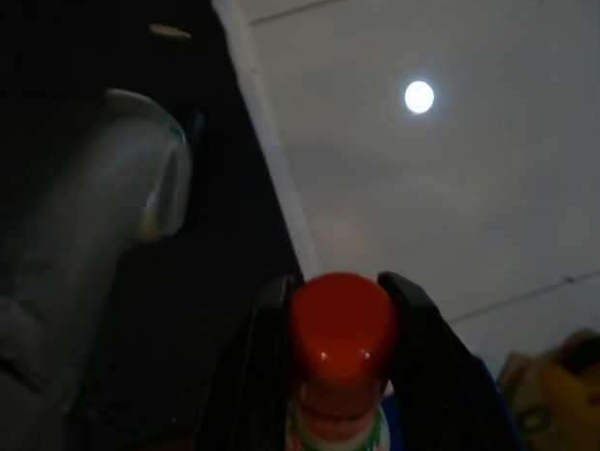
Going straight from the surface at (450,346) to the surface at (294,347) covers 30 millimetres.
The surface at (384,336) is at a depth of 80 millimetres.
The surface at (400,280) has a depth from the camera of 91 millimetres.
